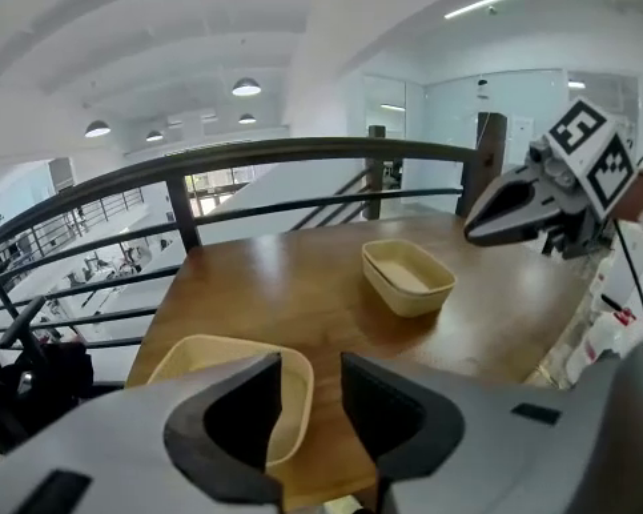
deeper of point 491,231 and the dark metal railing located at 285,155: the dark metal railing located at 285,155
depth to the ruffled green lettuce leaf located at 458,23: not in the image
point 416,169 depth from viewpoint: 3.74 meters
